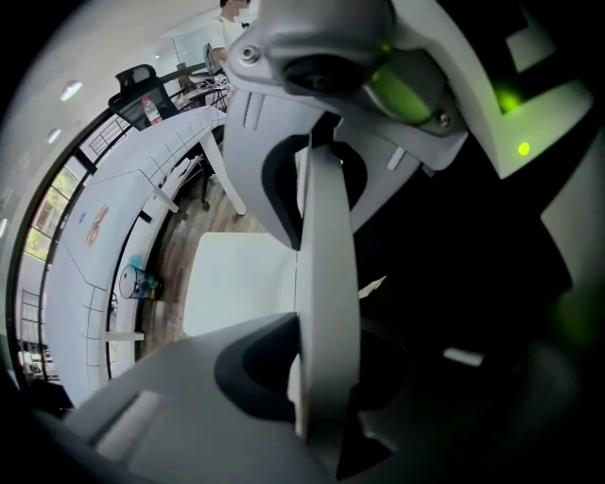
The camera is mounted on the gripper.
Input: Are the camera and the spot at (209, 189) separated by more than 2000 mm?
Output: No.
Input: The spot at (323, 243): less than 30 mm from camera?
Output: No.
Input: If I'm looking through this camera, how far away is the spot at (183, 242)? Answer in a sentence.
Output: The spot at (183, 242) is at a depth of 925 mm.
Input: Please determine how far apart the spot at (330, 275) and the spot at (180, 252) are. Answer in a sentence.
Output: The direct distance between the spot at (330, 275) and the spot at (180, 252) works out to 1290 mm.
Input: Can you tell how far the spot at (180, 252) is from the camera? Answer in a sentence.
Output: The range from the camera to the spot at (180, 252) is 894 mm.
